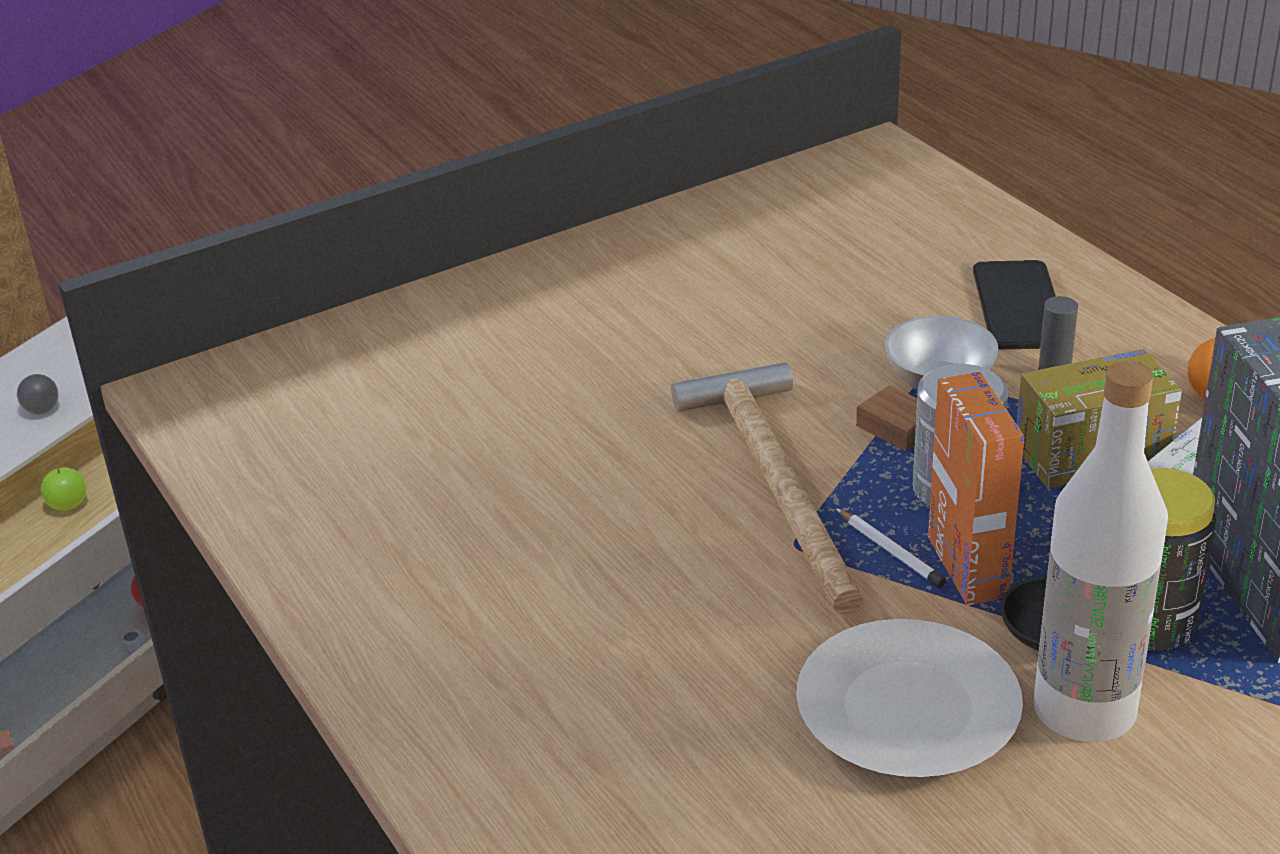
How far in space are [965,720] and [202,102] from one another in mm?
3482

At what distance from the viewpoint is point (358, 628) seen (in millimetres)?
1507

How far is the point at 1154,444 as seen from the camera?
5.309ft

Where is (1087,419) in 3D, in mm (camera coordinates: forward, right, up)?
(1580, 377, 6)

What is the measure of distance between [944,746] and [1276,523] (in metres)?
0.30

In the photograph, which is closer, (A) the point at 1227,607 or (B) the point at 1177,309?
(A) the point at 1227,607

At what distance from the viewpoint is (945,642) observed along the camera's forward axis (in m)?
1.45

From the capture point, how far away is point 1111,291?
73.45 inches

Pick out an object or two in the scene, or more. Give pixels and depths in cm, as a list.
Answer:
- plate [909,697]: 141.2 cm
- phone [1014,300]: 184.4 cm

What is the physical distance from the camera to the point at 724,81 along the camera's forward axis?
6.681 ft

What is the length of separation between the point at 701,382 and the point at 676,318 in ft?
0.51

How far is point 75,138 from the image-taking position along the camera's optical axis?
4345mm

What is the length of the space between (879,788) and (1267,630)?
0.34 m

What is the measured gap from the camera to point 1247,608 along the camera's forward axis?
57.69 inches

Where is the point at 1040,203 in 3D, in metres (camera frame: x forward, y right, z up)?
(3.910, 0.836, 0.466)

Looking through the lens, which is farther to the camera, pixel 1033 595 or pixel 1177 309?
pixel 1177 309

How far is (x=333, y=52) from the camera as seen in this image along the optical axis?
15.318ft

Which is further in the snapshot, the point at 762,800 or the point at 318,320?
the point at 318,320
